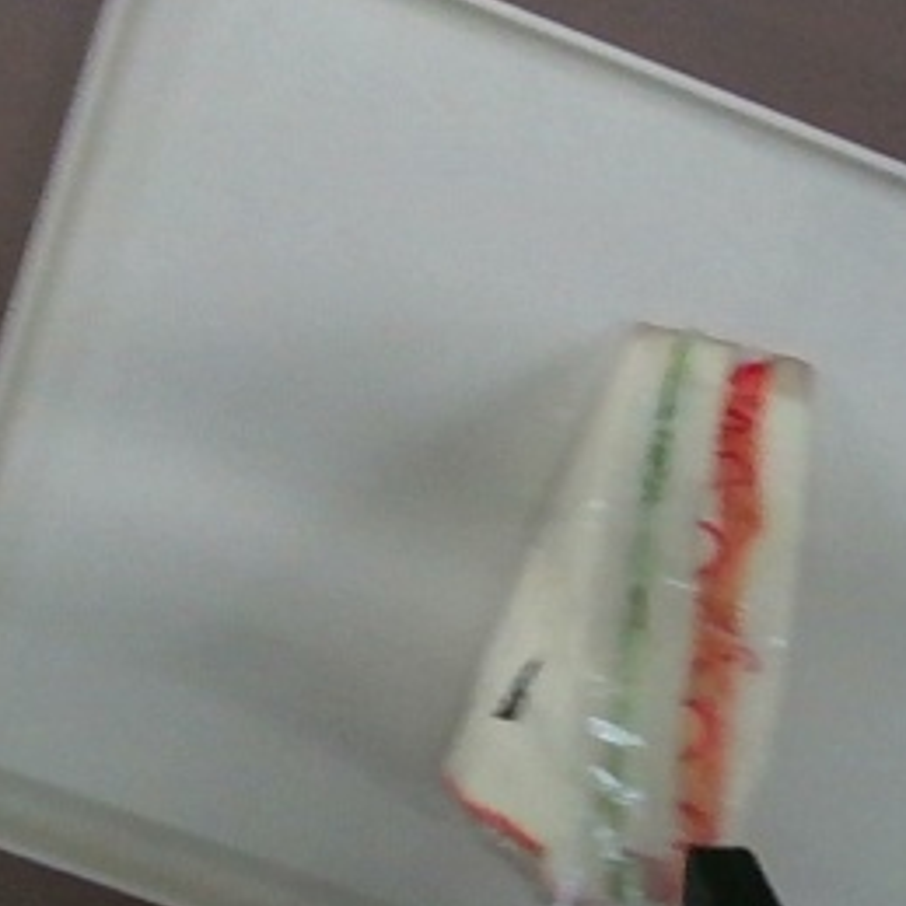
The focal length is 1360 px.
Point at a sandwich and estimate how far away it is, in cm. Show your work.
Pixel: (648, 620)
Endpoints: (549, 898), (755, 351)
Apparent span = √((755 − 549)² + (898 − 351)²) = 585 px
Physical span ≈ 14.5 cm
Distance = focal length × physical span ÷ apparent span = 1360 × 14.5 ÷ 585 = 33.7 cm
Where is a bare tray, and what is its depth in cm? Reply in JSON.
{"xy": [278, 446], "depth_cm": 36.5}
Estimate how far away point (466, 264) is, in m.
0.351
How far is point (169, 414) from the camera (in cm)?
36.4
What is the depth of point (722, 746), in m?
0.304
